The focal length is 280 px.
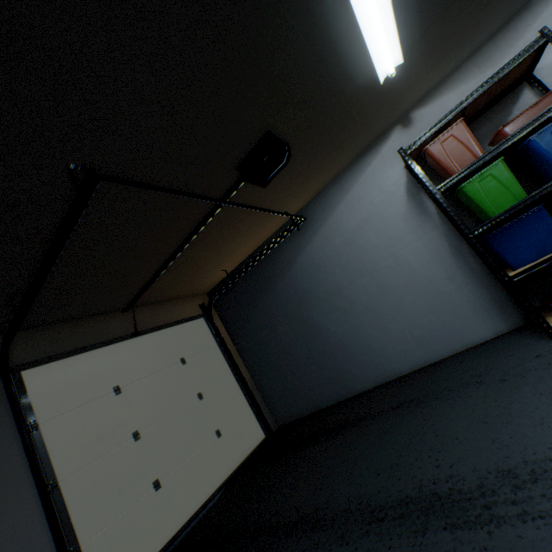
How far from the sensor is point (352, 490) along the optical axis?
72.3 inches

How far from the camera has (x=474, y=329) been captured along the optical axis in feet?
9.53

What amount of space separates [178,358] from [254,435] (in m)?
1.54

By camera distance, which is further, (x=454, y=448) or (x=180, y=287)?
(x=180, y=287)

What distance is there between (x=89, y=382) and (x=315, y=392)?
9.10ft

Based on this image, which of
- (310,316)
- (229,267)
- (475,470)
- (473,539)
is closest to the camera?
(473,539)

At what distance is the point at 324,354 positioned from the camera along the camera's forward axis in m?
3.81

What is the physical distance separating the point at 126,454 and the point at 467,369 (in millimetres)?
3362

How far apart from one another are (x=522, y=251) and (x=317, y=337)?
7.82ft

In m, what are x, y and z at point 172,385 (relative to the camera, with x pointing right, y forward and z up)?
(-1.31, 3.47, -1.38)

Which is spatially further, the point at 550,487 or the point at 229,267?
the point at 229,267

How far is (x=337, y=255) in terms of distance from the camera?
11.8ft

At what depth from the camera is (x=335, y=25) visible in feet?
5.40

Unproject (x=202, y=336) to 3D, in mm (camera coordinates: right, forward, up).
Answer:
(-1132, 4238, -934)

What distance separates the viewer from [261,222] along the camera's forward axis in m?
3.52

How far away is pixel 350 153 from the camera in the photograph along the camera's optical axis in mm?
3178

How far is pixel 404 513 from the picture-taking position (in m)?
1.42

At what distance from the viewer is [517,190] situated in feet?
7.22

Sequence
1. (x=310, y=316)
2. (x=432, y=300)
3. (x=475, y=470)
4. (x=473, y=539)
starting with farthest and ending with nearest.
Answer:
(x=310, y=316)
(x=432, y=300)
(x=475, y=470)
(x=473, y=539)

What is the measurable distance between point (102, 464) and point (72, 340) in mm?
1284

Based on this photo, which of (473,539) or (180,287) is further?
(180,287)

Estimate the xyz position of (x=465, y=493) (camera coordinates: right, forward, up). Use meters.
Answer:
(0.91, 1.33, -1.05)

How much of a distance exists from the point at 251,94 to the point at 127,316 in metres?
3.06
